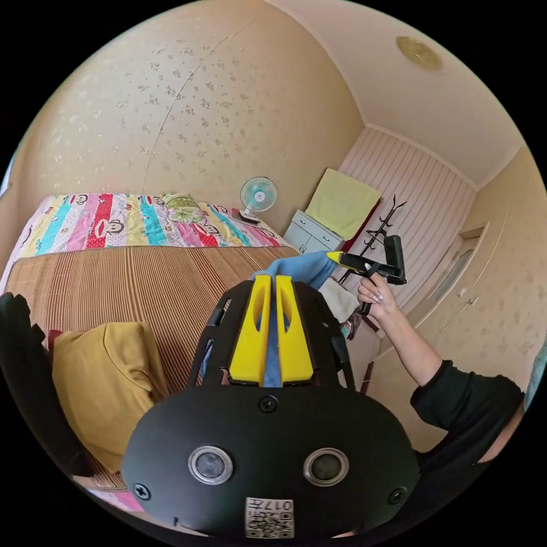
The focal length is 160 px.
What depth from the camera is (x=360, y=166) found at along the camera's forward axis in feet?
7.401

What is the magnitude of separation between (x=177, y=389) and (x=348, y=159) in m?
3.615

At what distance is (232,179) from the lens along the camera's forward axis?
158.4 centimetres

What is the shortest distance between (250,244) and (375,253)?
213.5 cm

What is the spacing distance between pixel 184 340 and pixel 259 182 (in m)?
1.594

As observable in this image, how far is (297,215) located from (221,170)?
5.048ft

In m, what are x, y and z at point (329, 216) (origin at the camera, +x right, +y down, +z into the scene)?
(0.856, -1.044, 2.467)

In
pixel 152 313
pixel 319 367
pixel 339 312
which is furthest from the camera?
pixel 339 312

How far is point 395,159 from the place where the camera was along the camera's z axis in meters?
1.853

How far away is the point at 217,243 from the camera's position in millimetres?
1047

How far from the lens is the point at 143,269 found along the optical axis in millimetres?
559

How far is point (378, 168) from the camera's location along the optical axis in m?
2.079

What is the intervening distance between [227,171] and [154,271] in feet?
4.727

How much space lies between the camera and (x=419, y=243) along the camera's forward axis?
1916 millimetres

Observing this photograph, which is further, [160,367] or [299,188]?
[299,188]

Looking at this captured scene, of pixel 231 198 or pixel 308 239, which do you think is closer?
pixel 231 198

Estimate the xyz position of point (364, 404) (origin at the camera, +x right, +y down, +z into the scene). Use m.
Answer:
(0.032, 0.046, 0.043)

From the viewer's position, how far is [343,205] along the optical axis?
2.288 metres

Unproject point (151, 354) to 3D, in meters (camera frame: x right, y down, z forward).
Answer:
(-0.274, 0.164, 0.264)

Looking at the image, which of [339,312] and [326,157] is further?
[326,157]

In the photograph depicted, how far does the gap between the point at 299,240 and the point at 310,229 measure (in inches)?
10.90

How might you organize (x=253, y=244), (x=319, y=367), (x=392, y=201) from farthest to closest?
1. (x=392, y=201)
2. (x=253, y=244)
3. (x=319, y=367)

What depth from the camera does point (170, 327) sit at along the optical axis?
457 millimetres
